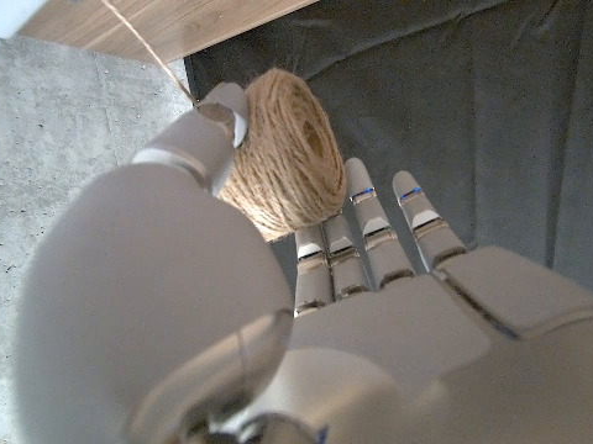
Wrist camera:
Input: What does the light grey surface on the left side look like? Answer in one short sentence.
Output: It looks mottled and rough, like concrete.
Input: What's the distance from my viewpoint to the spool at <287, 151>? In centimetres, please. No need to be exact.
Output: 11 centimeters
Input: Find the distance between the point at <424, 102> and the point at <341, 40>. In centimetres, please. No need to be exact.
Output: 18 centimeters
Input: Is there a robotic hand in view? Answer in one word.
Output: Yes
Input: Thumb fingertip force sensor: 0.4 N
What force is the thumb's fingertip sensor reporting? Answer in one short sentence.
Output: The thumb's fingertip sensor is reporting 0.4 N.
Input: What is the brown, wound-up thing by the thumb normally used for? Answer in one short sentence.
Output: It is twine, normally used for tying or bundling things.
